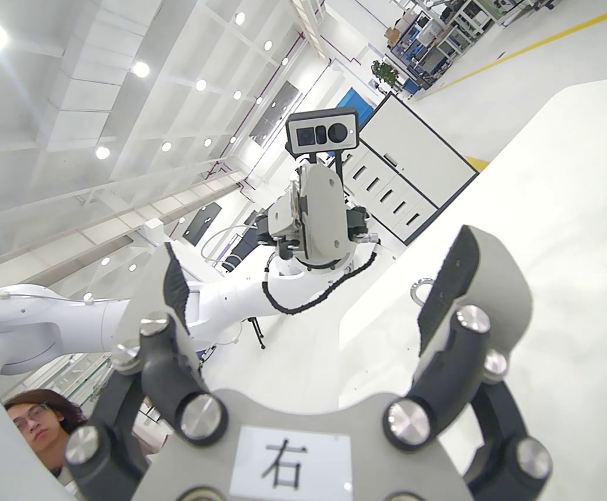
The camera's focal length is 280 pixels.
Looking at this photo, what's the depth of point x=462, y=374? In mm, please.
69 mm or so.
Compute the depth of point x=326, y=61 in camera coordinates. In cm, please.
Maybe 549.7 cm.
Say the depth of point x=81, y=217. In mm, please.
Roughly 4360 mm.
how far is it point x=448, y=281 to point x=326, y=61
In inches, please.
About 264.2 in.
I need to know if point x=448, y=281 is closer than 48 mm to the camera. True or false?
false
